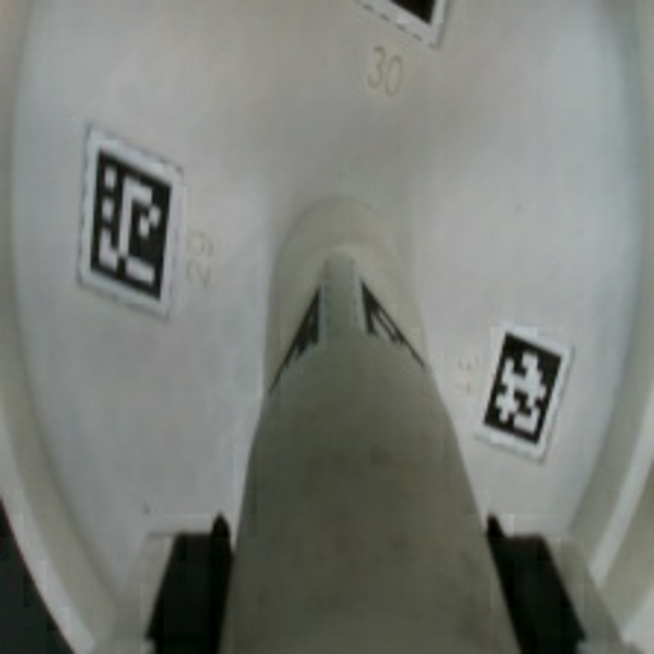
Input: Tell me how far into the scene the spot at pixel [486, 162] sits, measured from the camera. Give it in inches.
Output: Around 5.3 in.
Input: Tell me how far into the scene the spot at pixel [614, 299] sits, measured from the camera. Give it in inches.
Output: Around 5.8 in.
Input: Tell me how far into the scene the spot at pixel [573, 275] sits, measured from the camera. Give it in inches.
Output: Around 5.7 in.
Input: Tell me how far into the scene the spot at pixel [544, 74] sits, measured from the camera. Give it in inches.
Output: Around 5.1 in.
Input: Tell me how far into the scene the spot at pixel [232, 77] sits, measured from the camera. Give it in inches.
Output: Around 5.0 in.
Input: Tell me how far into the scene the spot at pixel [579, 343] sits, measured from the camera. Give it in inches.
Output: Around 5.9 in.
